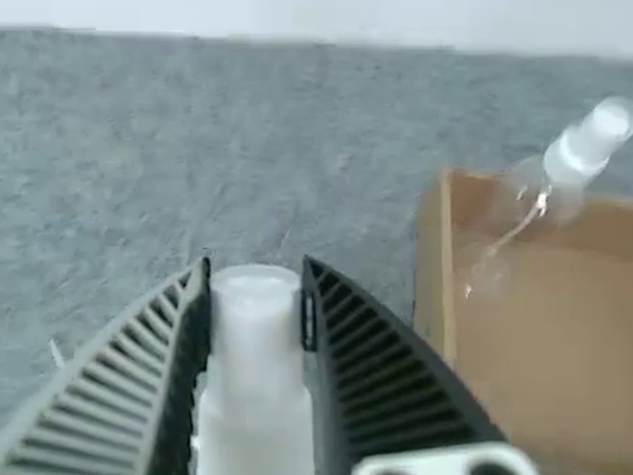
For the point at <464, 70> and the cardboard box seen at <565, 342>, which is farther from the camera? The point at <464, 70> is further away.
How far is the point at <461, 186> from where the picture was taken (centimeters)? I'd estimate 41.5 centimeters.
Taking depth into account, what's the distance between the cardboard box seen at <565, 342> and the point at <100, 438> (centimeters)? approx 38.5 centimeters
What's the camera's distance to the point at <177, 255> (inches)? It's roughly 16.0 inches from the lens.
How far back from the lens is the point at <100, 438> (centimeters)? 8.7 centimeters, roughly.
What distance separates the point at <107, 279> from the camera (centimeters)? Roughly 38.8 centimeters.
